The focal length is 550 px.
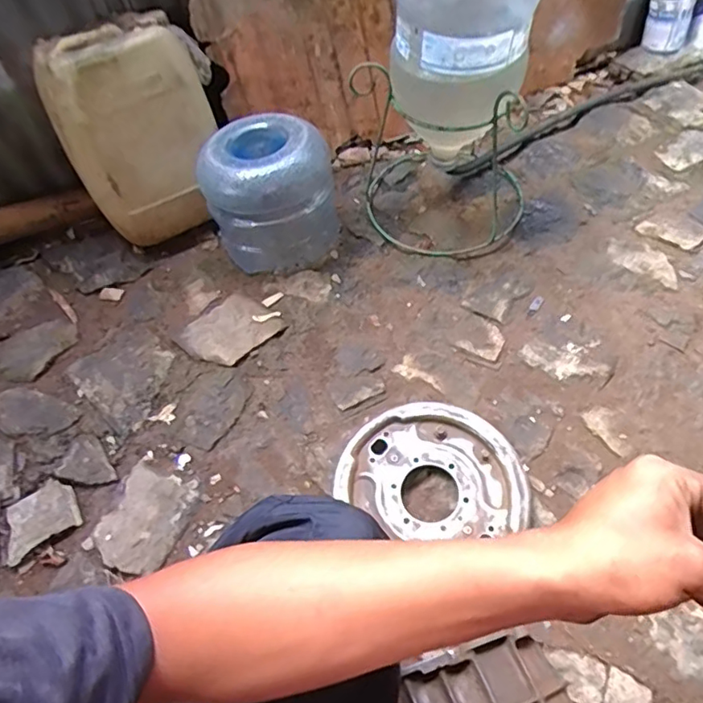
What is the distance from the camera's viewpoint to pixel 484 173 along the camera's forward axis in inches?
50.46

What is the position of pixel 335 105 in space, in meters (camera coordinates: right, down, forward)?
(-0.038, -0.592, 1.330)

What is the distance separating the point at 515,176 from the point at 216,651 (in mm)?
1213

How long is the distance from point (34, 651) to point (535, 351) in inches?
35.59

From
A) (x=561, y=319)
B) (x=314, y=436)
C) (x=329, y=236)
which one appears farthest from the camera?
(x=329, y=236)

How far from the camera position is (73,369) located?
100.4cm

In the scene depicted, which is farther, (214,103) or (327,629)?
(214,103)

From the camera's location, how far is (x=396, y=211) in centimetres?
125.2

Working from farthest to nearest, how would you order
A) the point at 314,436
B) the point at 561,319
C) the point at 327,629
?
the point at 561,319, the point at 314,436, the point at 327,629

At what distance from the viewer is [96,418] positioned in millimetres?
958

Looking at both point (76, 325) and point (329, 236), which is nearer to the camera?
point (76, 325)

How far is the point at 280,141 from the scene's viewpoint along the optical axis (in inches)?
41.89

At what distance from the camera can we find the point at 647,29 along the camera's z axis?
1.511 m

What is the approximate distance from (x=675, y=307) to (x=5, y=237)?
131.2 centimetres

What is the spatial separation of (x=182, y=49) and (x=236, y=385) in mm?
626

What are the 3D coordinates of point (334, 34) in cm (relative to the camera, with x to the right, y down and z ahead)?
(-3.9, -71.1, 124.0)

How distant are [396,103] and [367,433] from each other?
24.36 inches

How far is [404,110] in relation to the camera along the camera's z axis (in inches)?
41.48

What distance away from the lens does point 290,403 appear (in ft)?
3.254

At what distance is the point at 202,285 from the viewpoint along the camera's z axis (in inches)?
44.70

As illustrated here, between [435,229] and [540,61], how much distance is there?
25.34 inches

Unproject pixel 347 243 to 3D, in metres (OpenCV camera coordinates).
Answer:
(-0.010, -0.234, 1.190)

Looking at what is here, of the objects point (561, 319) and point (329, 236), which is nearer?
point (561, 319)
